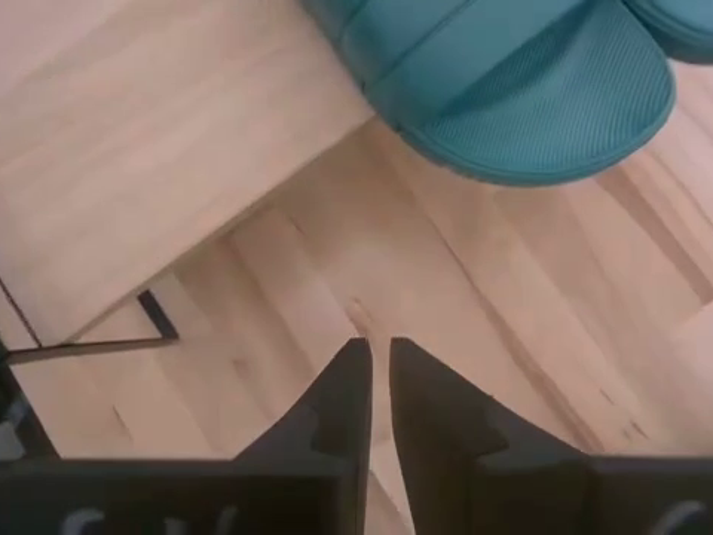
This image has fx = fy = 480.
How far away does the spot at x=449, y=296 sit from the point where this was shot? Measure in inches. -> 14.3 inches
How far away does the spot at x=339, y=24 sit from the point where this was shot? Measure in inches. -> 7.6 inches
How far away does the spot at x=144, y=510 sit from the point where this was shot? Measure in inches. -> 1.4 inches
